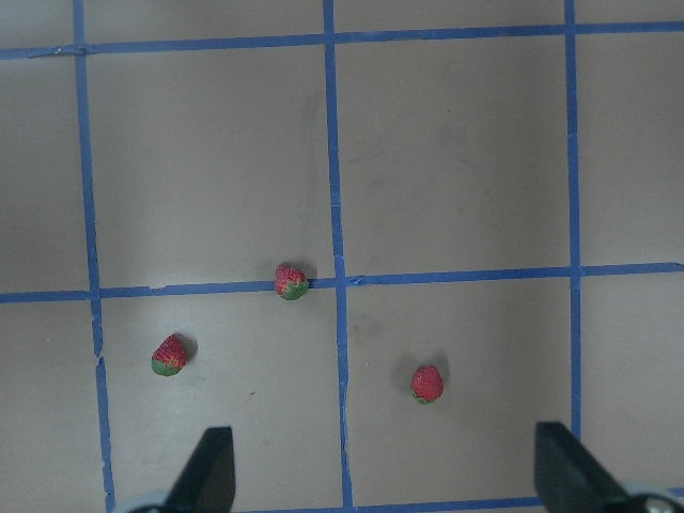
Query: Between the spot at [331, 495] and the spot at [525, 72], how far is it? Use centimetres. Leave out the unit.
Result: 46.5
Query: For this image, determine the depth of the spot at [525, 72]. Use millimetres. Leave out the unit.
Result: 483
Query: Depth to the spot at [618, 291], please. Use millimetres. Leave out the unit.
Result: 498
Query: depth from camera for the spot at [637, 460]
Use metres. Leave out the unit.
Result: 0.508
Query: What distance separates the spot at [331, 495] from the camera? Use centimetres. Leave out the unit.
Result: 50.7
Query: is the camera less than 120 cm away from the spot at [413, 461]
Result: Yep.
